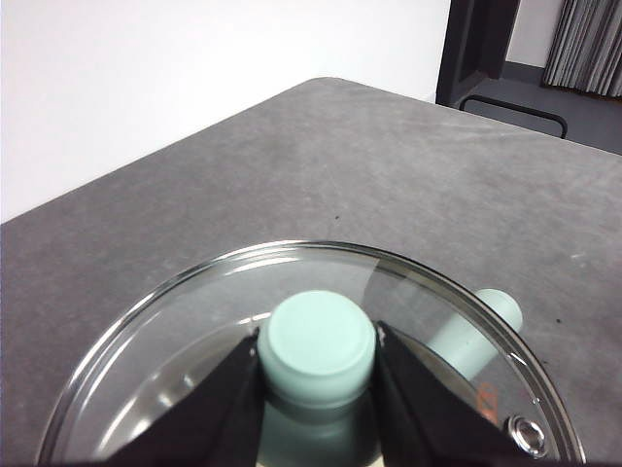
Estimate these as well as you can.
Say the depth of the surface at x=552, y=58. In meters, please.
2.77 meters
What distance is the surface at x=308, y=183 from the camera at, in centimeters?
56 centimeters
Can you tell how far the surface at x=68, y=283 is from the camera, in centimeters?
42 centimeters
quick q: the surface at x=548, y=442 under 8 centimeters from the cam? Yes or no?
no
